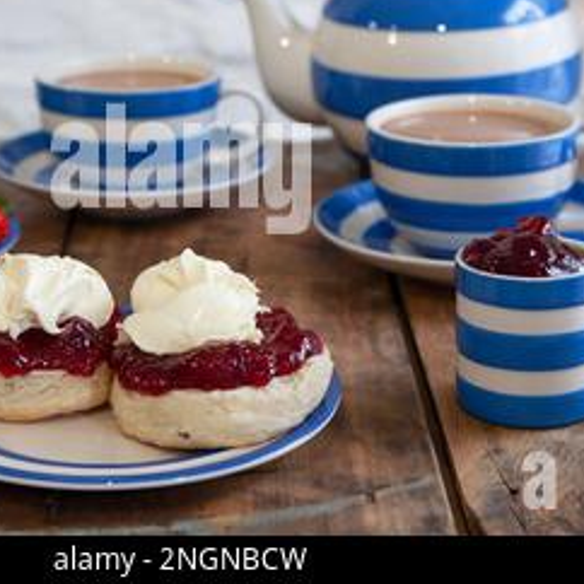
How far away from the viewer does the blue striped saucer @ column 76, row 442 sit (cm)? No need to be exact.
97 cm from the camera.
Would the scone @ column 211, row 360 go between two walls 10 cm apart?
yes
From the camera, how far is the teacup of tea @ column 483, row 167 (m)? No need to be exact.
The teacup of tea @ column 483, row 167 sits about 1.13 m away.
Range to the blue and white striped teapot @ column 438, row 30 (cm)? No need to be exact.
I'd estimate 125 cm.
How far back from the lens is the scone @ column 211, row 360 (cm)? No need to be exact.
The scone @ column 211, row 360 sits about 96 cm away.
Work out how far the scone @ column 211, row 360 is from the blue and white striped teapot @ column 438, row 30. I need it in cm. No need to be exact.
That's roughly 35 cm.
